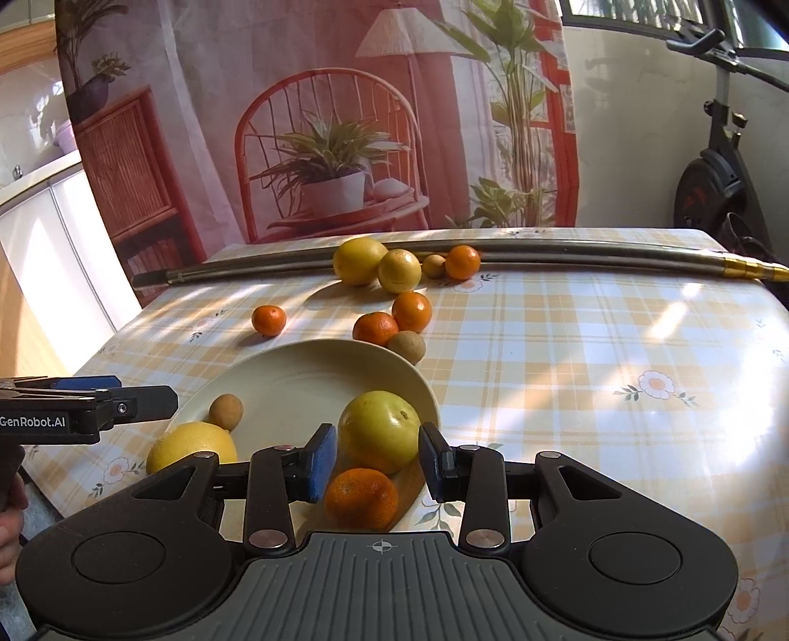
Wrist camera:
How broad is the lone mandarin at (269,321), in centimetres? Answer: 3.6 centimetres
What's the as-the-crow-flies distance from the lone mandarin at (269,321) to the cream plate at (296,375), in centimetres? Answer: 8.8 centimetres
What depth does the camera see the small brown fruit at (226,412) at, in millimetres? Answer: 244 millimetres
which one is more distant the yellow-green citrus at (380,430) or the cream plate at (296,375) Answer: the cream plate
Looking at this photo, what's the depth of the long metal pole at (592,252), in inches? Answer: 13.4 inches
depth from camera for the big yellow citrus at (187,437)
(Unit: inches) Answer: 7.5 inches
